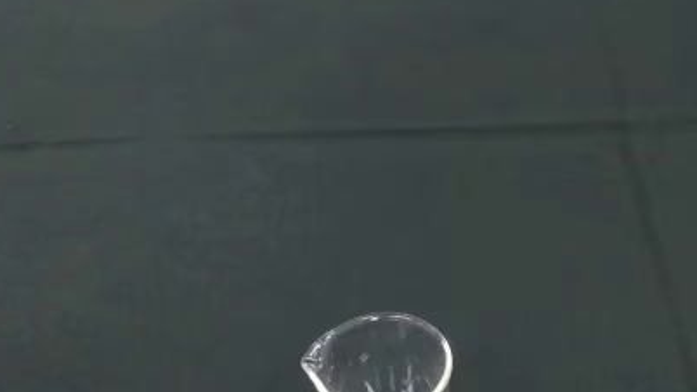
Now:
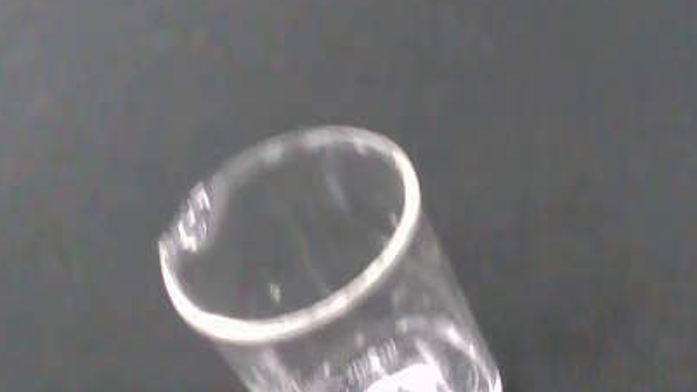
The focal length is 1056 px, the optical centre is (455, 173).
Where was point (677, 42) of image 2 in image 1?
[536, 266]
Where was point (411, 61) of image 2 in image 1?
[369, 256]
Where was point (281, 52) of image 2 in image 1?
[274, 238]
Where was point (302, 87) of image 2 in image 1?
[294, 265]
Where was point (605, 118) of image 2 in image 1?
[497, 309]
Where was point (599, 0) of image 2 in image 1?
[487, 232]
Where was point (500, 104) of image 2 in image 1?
[431, 292]
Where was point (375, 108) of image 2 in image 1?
[348, 285]
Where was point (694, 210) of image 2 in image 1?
[551, 369]
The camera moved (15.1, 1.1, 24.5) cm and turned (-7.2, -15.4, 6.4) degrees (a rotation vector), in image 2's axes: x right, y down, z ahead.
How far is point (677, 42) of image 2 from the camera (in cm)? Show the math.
Same point in image 1: (536, 266)
Lens distortion: small
Without the rotation = (536, 266) rotated by (7.2, 15.4, -6.4) degrees = (837, 107)
Shift in x = 837 - 677 = 160 px
Pixels from centre = 837 - 455 = 382 px
Depth = (focal length * move right - pixels from centre * move ahead) / shift = (1056 * 15.1 - 382 * 24.5) / 160 = (15945.6 - 9359) / 160 = 6586.6 / 160 = 41.2 cm
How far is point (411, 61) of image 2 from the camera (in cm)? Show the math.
Same point in image 1: (369, 256)
Lens distortion: small
Without the rotation = (369, 256) rotated by (7.2, 15.4, -6.4) degrees = (658, 116)
Shift in x = 658 - 411 = 247 px
Pixels from centre = 658 - 455 = 203 px
Depth = (focal length * move right - pixels from centre * move ahead) / shift = (1056 * 15.1 - 203 * 24.5) / 247 = (15945.6 - 4973.5) / 247 = 10972.1 / 247 = 44.4 cm
